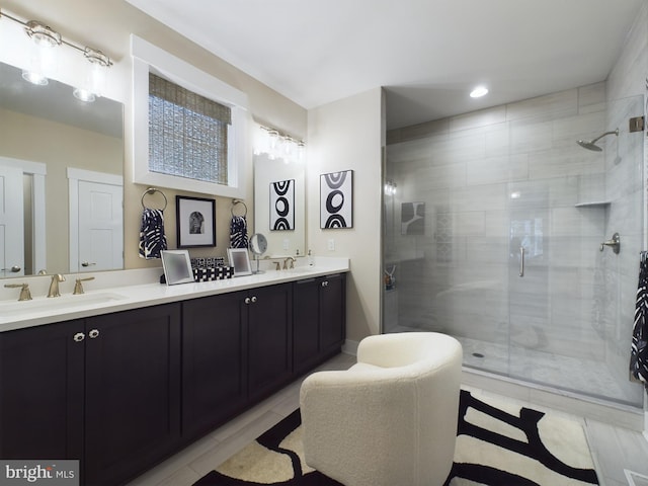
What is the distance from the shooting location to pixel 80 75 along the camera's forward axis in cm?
158

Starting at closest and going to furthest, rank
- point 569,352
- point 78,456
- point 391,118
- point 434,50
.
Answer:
point 78,456, point 434,50, point 569,352, point 391,118

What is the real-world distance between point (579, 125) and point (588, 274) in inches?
55.8

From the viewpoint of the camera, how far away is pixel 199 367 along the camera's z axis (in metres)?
1.57

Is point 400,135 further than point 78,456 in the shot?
Yes

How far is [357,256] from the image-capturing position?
2863mm

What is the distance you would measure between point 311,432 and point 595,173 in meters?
3.21

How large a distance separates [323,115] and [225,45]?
118cm

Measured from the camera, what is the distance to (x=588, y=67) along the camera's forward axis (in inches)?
93.3

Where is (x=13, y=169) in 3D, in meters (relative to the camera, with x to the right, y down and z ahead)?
(-1.47, -0.35, 1.34)

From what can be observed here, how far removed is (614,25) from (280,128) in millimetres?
2592

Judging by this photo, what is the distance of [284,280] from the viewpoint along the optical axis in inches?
82.6

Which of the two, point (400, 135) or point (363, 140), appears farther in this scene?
point (400, 135)

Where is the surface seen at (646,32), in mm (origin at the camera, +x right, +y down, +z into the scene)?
(1962, -1278, 1721)

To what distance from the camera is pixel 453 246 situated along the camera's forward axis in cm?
338

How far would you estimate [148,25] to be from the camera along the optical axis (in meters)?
1.85

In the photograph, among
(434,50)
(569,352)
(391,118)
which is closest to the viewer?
(434,50)

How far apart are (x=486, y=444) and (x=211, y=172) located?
259 cm

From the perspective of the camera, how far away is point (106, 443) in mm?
1221

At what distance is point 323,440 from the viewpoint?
112cm

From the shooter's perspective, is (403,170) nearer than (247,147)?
No

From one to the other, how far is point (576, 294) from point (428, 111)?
7.88ft

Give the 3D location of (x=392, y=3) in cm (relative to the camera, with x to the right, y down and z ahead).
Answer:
(43, -150, 177)
